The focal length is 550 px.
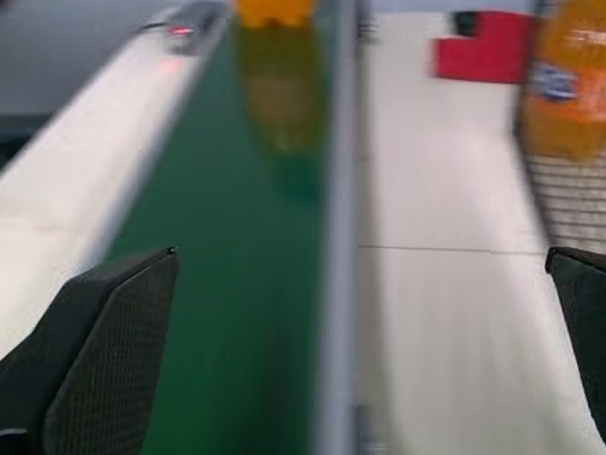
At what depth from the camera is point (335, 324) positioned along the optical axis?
0.167 meters

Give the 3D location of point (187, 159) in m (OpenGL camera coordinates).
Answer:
(-0.051, 0.030, -0.243)

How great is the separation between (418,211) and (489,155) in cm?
8.3

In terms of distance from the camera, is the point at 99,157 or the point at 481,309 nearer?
the point at 481,309

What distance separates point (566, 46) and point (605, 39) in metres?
0.021

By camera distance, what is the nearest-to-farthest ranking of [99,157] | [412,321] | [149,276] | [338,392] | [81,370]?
[81,370] → [149,276] → [338,392] → [412,321] → [99,157]

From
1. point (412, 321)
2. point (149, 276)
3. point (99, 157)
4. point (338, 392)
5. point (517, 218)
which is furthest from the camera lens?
point (99, 157)

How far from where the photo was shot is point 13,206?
359mm

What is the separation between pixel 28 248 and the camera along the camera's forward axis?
32.3 cm

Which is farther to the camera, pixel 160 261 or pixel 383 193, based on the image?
pixel 383 193

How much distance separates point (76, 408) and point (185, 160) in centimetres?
18.9

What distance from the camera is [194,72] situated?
32.6 cm

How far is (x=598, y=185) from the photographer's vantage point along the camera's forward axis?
0.337 meters

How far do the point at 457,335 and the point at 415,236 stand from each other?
7.4 centimetres

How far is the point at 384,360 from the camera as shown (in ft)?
0.798

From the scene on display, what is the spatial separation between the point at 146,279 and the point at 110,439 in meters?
0.025

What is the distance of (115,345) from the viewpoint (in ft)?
0.236

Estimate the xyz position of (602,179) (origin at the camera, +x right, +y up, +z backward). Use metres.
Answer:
(0.191, 0.030, -0.342)

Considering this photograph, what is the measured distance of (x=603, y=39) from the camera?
307mm

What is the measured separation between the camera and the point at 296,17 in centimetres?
39.0

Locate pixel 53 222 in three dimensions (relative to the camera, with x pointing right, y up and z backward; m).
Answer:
(-0.156, 0.003, -0.343)

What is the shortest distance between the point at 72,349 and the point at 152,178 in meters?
0.177

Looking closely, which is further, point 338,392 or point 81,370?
point 338,392
